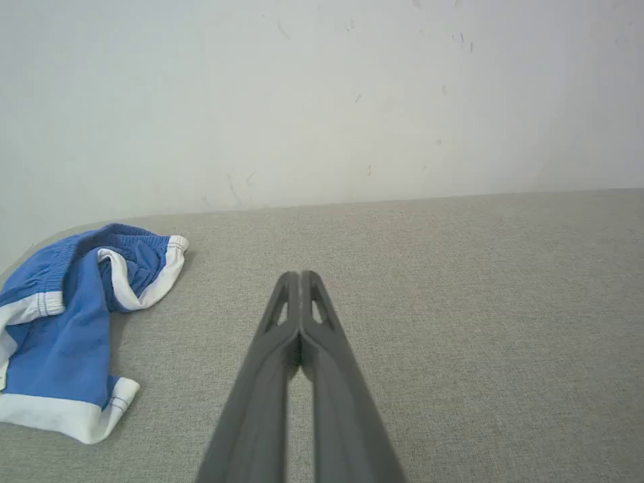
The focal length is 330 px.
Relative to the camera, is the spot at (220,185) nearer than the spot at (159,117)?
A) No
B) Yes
A) No
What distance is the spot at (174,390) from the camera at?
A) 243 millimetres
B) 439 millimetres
A) 243 millimetres
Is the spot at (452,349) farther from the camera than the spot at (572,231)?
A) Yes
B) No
B) No
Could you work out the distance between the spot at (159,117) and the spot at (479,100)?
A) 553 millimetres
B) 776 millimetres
A) 553 millimetres
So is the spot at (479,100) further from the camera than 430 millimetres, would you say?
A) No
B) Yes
B) Yes
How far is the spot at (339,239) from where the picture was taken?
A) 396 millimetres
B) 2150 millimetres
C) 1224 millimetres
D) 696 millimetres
A) 396 millimetres
